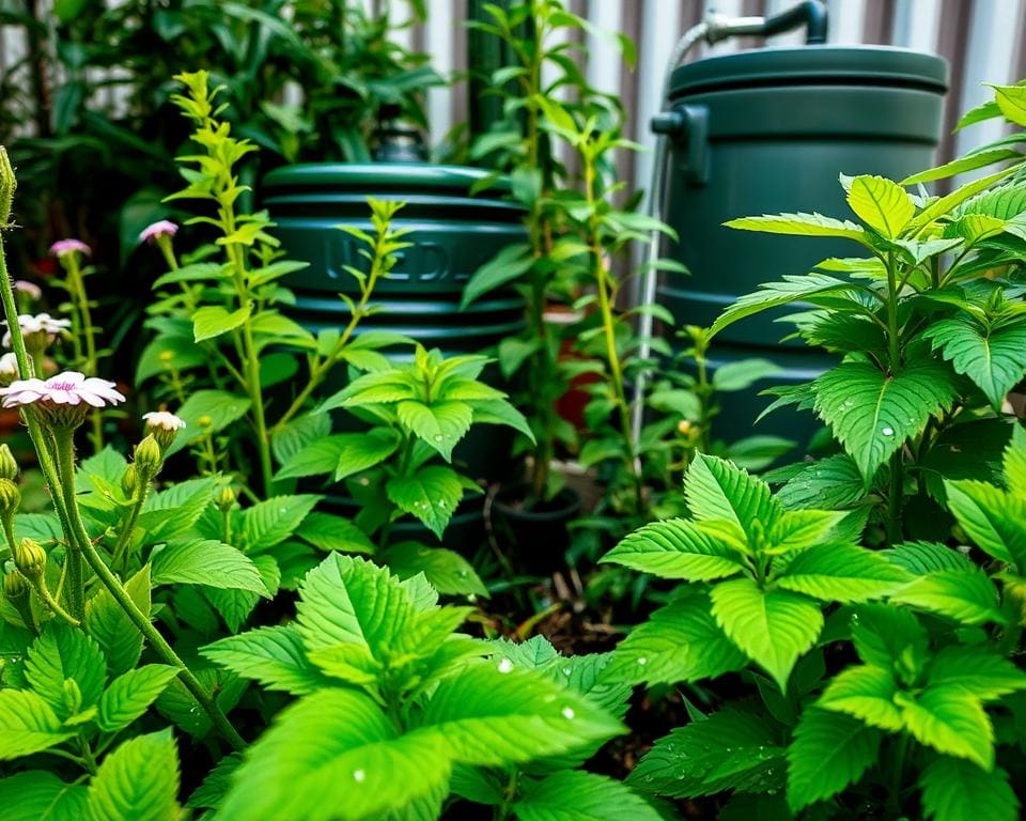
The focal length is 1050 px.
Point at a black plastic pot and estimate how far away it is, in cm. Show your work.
Location: (534, 527)
Opposite edges: (495, 497), (565, 550)
Size in the image = sqrt((565 - 495)^2 + (550 - 497)^2) = 88 px
Real size: about 13.6 cm
Depth = focal length * real size / size in the image = 1050 * 13.6 / 88 = 162.3 cm
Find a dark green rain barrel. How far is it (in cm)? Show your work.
Location: (781, 170)
Opposite edges: (714, 433), (836, 48)
Size in the image = sqrt((836 - 714)^2 + (433 - 48)^2) = 404 px
Real size: about 60.4 cm
Depth = focal length * real size / size in the image = 1050 * 60.4 / 404 = 157.0 cm
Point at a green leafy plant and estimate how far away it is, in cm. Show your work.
Location: (246, 309)
Opposite edges: (204, 72), (259, 495)
Size in the image = sqrt((259 - 204)^2 + (495 - 72)^2) = 427 px
Real size: about 52.1 cm
Depth = focal length * real size / size in the image = 1050 * 52.1 / 427 = 128.1 cm
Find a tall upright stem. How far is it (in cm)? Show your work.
Location: (895, 369)
Opposite edges: (892, 251), (895, 542)
Size in the image = sqrt((895 - 892)^2 + (542 - 251)^2) = 291 px
Real size: about 25.8 cm
Depth = focal length * real size / size in the image = 1050 * 25.8 / 291 = 93.1 cm
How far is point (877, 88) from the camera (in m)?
1.52
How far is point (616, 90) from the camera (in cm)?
224.2
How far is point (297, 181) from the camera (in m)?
1.55
